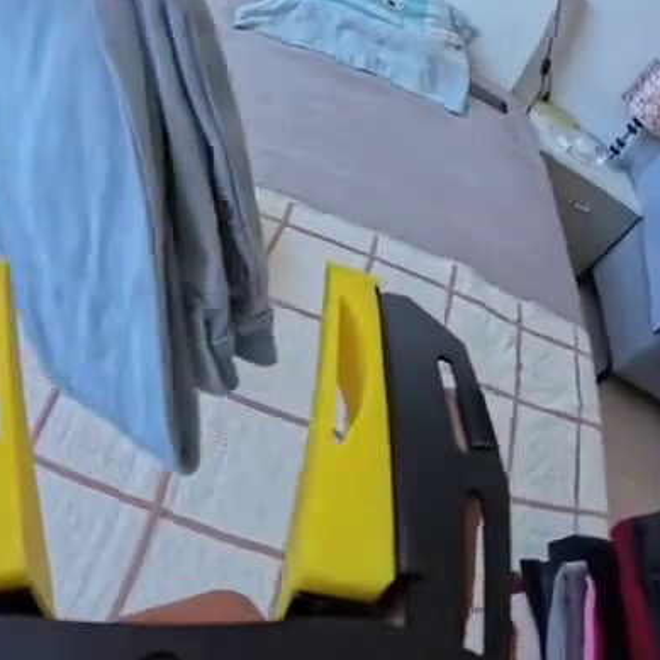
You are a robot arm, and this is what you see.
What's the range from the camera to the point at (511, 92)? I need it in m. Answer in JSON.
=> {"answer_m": 1.927}
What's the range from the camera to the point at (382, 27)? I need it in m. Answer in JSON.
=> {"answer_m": 1.537}
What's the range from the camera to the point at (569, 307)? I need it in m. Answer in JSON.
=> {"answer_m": 1.213}
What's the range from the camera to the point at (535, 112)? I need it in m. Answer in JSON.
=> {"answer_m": 1.896}
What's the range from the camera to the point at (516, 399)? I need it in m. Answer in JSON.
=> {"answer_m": 0.899}
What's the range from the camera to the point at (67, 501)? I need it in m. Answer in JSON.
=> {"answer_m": 0.499}
